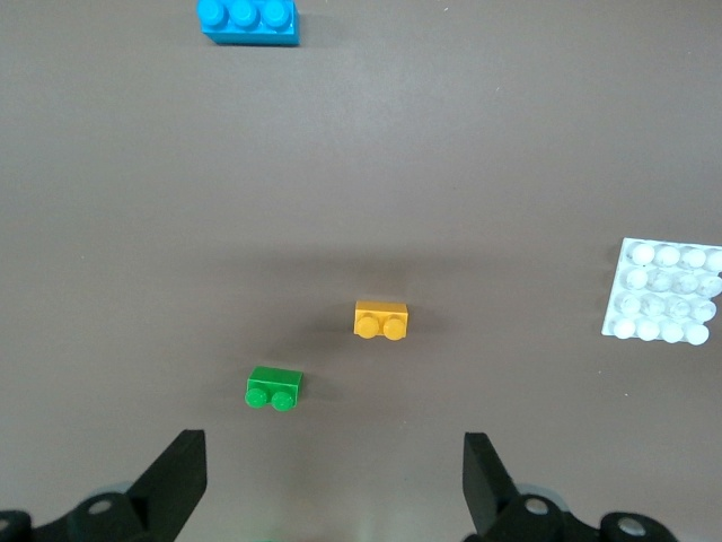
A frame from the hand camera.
From the point of view of a person staring straight into this camera, is the blue three-stud brick @ (x=248, y=19) toward their left or right?
A) right B) left
-> A
Which direction, left or right as seen in the image, should the blue three-stud brick @ (x=248, y=19) be nudged to get it closer to the yellow block @ (x=382, y=321)?
A) left B) right
-> B
Turn the image a quarter turn anticlockwise: which of the blue three-stud brick @ (x=248, y=19) or the green two-stud brick @ (x=274, y=387) is then nearer the right-hand edge?
A) the green two-stud brick B) the blue three-stud brick
-> A
